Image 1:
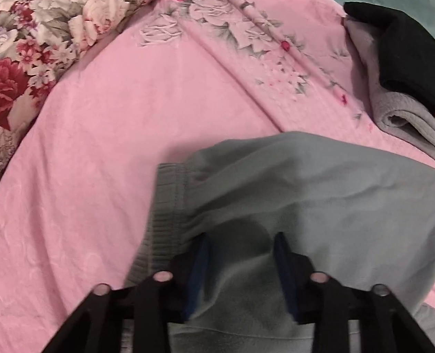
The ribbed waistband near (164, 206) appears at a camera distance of 121 mm.
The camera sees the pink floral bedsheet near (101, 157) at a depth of 141 mm.
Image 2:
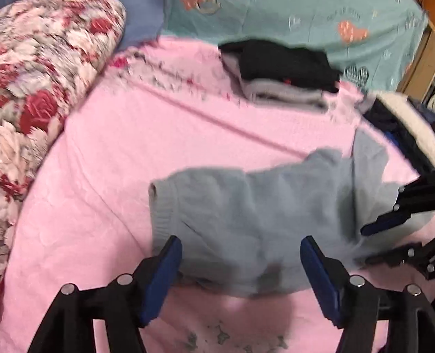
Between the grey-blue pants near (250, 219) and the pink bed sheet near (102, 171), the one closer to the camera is the grey-blue pants.
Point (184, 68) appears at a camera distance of 457 mm.
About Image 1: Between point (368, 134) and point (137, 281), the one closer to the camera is point (137, 281).
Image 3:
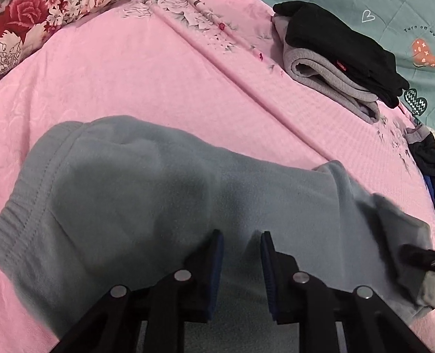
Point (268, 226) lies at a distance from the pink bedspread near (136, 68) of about 193 mm.
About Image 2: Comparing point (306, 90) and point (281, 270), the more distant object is point (306, 90).
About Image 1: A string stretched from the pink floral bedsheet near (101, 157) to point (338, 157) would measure 180 mm.
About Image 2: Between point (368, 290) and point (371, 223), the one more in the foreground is point (368, 290).
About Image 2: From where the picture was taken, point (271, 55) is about 388 mm away.
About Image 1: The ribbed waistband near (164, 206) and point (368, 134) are 201 mm apart.
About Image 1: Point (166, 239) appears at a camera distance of 114 mm.
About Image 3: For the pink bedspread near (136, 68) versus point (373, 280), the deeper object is the pink bedspread near (136, 68).
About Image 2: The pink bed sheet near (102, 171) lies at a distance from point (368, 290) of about 267 mm.
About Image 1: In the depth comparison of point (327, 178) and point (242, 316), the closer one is point (242, 316).
